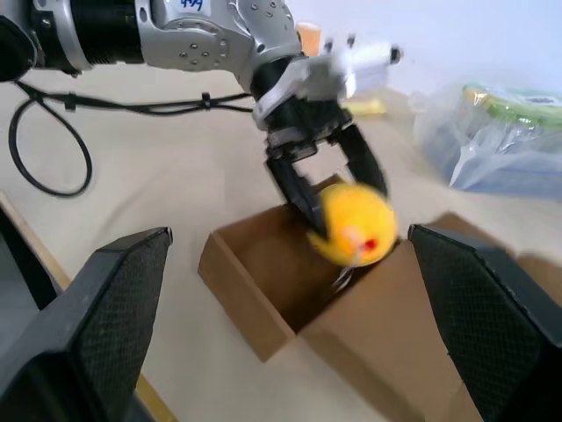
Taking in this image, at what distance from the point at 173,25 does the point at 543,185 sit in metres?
0.55

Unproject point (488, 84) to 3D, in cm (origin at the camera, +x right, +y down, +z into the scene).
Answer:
(33.2, -19.6, 54.0)

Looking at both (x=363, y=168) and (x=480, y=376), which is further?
(x=363, y=168)

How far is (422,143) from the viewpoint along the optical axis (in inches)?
23.97

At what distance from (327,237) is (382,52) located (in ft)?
0.38

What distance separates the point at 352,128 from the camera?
0.26 meters

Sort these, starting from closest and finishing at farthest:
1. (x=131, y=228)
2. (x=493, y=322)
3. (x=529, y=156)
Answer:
(x=493, y=322) < (x=131, y=228) < (x=529, y=156)

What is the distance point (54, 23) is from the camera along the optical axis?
0.715 ft

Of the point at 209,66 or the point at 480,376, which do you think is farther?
the point at 209,66

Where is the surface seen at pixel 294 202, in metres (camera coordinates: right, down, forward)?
(0.012, -0.005, 0.238)

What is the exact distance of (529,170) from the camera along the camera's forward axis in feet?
1.62

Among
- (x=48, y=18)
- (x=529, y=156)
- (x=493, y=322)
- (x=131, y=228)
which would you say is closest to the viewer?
(x=493, y=322)

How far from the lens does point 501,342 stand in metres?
0.06

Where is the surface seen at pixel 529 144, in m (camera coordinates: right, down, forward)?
(0.348, -0.090, 0.473)

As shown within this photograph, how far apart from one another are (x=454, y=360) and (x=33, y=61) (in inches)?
11.11

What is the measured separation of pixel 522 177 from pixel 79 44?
56.0 centimetres

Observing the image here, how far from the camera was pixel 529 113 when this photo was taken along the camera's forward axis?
1.511 feet

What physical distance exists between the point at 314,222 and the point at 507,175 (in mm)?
407

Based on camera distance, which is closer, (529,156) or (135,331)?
(135,331)

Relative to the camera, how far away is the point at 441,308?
8.5cm

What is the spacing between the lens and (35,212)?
31.5 centimetres

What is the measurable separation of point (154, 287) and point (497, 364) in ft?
0.26

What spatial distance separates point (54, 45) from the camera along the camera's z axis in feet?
0.74
